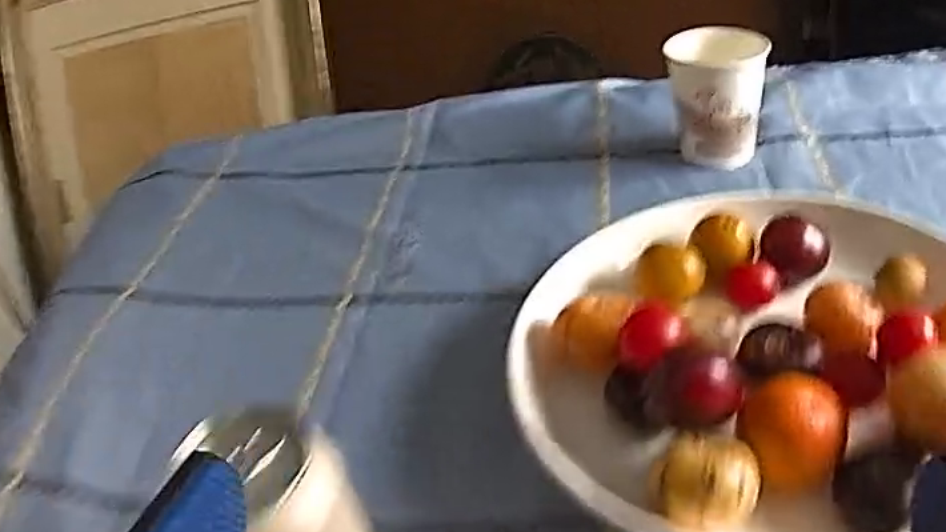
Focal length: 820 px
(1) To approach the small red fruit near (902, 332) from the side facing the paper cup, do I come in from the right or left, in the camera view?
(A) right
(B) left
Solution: (B) left
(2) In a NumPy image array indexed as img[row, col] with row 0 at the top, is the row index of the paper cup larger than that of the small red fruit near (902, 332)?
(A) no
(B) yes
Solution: (A) no
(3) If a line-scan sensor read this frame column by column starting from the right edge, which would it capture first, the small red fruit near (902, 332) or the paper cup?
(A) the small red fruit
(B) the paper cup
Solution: (A) the small red fruit
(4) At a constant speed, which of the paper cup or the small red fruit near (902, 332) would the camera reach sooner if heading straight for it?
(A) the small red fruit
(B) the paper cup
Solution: (A) the small red fruit
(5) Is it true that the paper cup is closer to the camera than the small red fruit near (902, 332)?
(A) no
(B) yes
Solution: (A) no
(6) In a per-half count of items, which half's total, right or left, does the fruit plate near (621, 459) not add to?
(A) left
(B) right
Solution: (A) left
